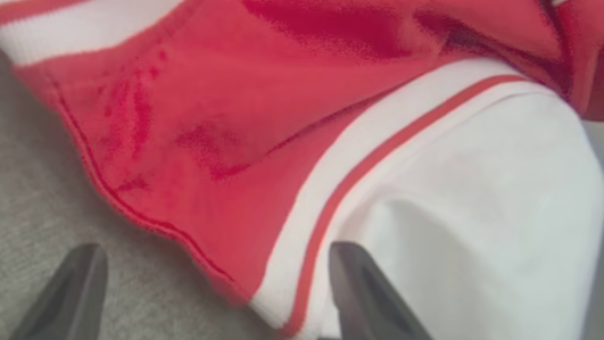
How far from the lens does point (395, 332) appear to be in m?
0.083

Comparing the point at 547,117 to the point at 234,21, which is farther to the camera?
the point at 547,117

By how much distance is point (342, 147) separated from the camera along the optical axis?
0.135m

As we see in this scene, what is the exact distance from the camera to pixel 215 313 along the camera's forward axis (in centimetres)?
13.1

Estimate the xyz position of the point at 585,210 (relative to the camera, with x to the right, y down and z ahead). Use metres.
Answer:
(0.070, 0.011, 0.148)

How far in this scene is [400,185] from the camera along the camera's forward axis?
0.435 feet

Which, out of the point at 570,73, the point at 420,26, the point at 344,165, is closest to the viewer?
the point at 344,165

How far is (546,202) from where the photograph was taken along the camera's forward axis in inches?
5.60

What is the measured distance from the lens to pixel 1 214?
11.2cm

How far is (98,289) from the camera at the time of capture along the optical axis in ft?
0.291

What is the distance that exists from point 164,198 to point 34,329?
4.1cm

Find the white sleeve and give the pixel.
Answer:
(479,229)

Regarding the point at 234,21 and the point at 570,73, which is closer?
the point at 234,21

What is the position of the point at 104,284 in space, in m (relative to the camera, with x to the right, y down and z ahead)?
(-0.034, 0.020, 0.091)

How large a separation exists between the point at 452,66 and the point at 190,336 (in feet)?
0.325

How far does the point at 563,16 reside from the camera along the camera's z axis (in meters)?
0.170

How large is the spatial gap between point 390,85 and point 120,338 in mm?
90

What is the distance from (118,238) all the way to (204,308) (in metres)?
0.026
